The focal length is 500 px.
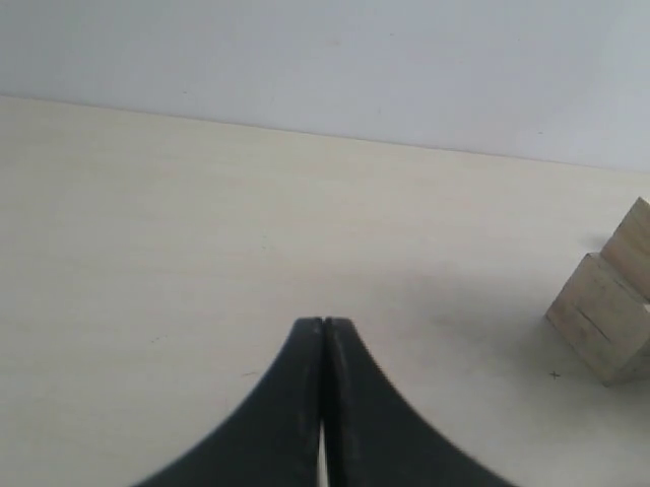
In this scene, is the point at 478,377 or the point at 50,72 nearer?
the point at 478,377

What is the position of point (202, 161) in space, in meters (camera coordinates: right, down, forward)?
(-0.138, -0.068, 0.571)

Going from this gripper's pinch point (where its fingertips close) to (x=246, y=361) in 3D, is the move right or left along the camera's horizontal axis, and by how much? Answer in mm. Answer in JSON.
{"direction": "left", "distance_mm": 58}

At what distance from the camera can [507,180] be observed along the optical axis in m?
0.678

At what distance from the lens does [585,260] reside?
42.1cm

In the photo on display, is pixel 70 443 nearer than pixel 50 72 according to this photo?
Yes

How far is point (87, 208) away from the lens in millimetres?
468

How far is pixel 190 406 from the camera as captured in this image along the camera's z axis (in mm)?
331

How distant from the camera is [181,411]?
328 millimetres

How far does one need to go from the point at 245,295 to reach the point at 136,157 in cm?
23.3

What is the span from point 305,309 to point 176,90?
35.3cm

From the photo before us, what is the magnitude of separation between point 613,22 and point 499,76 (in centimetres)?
14.6

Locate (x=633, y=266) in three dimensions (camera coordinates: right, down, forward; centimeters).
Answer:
(24.1, 3.5, 39.3)

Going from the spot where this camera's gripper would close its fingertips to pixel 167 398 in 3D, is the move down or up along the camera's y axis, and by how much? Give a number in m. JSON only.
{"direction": "down", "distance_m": 0.085}

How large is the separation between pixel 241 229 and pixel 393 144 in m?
0.301

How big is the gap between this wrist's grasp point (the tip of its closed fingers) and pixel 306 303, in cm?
30.7

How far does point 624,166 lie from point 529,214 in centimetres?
28.2

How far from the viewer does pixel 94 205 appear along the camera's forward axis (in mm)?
474

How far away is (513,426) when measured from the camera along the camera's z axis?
0.367m

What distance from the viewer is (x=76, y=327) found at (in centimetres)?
36.3

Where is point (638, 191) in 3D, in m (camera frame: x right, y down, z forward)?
(0.454, -0.043, 0.728)

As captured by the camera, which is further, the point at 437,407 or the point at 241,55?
the point at 241,55

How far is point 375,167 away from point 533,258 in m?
0.215

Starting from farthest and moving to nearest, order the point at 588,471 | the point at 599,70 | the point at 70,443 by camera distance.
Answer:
the point at 599,70 → the point at 588,471 → the point at 70,443

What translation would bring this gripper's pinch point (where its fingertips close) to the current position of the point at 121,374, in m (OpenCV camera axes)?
(-0.138, 0.072, 0.220)

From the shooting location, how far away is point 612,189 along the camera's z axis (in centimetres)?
71.8

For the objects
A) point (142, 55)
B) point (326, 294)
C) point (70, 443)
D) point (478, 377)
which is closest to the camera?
point (70, 443)
